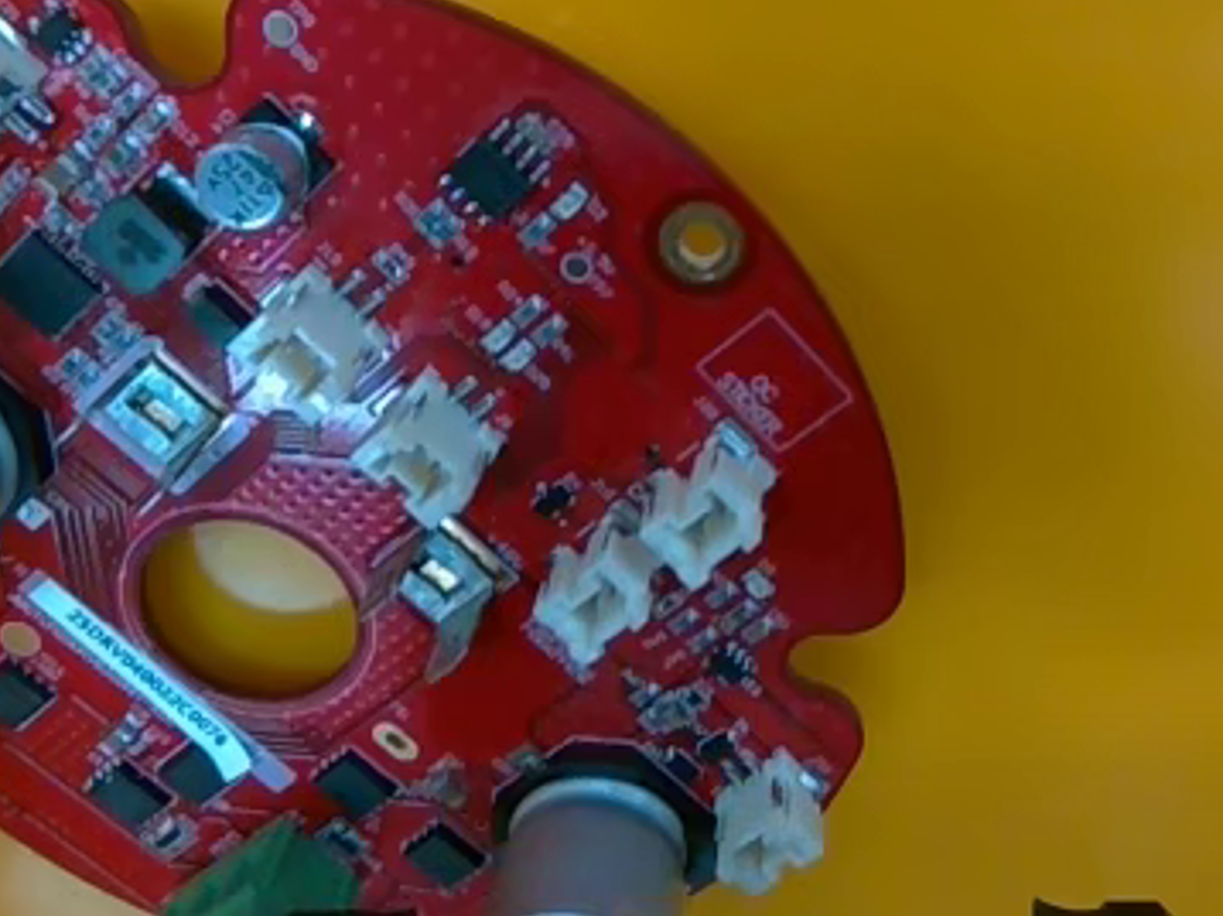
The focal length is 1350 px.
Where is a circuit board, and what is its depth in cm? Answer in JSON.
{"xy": [555, 428], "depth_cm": 10.0}
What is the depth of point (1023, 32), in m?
0.105
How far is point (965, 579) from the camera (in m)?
0.121
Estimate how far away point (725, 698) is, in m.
0.109
